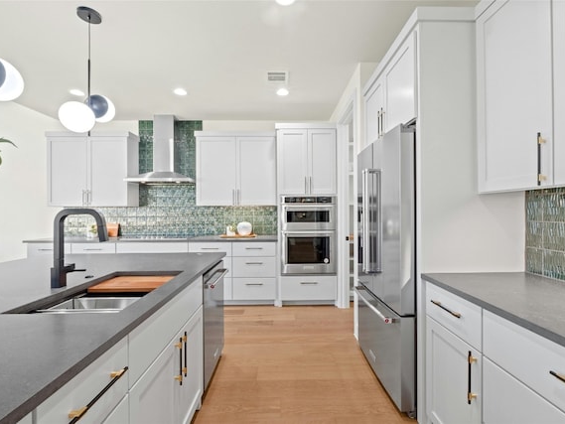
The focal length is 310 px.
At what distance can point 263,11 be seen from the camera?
89.0 inches

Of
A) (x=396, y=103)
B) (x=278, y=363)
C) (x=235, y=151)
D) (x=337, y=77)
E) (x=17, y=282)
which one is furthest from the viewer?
(x=235, y=151)

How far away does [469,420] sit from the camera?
138cm

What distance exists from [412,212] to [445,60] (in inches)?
35.6

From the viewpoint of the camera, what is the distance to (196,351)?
1.92m

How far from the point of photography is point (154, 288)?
1.67 metres

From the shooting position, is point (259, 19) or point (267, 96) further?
point (267, 96)

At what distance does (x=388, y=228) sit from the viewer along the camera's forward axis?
1.98 metres

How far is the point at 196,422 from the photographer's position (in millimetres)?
1897

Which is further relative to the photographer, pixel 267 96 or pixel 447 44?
pixel 267 96

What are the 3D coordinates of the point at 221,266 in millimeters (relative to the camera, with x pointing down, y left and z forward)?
(494, 545, 2833)

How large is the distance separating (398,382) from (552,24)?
77.2 inches

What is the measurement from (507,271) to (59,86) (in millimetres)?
4639

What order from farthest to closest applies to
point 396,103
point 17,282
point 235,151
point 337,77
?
1. point 235,151
2. point 337,77
3. point 396,103
4. point 17,282

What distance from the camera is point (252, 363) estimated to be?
103 inches

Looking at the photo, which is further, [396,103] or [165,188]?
[165,188]

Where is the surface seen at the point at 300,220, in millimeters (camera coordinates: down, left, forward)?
(120, -244, 4175)

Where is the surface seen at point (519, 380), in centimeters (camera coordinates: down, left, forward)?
(60, -84, 108)

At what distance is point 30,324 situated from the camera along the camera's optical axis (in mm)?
1022

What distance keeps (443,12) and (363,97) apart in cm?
121

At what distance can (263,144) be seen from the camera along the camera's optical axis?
4.48 meters

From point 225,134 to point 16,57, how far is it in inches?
89.9

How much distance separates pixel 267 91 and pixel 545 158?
2.99m
